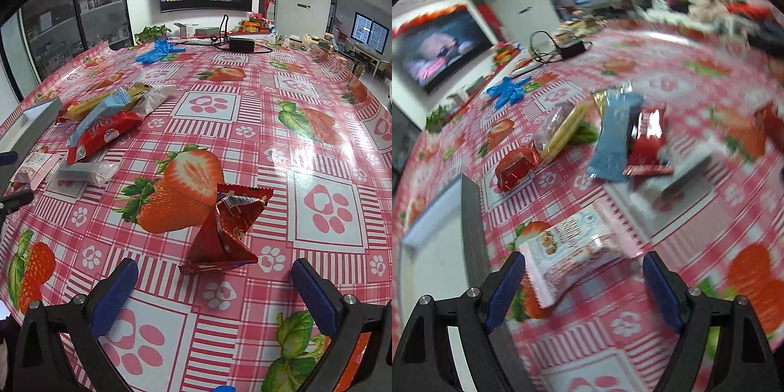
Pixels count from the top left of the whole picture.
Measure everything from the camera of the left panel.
how far away is the spot at pixel (206, 70) from the camera in this shot
Measure in centimeters. -> Looks like 27.4 cm.
What's the range from the camera to the spot at pixel (283, 131) in centimeters? -> Around 16.8 cm.
Of the crumpled red snack wrapper @ (227, 229) and the spot at pixel (354, 185), which sits deeper in the scene? -> The more distant is the spot at pixel (354, 185).
How far is the spot at pixel (166, 241) from me, looking through this camera in centimeters? -> About 11.9 cm from the camera.
Now find how far the spot at pixel (148, 296) is from the crumpled red snack wrapper @ (227, 229). Measure in centimeters. -> My estimate is 6.4 cm.
what depth is the spot at pixel (317, 334) at
Measure in centimeters. -> Maybe 7.1 cm.
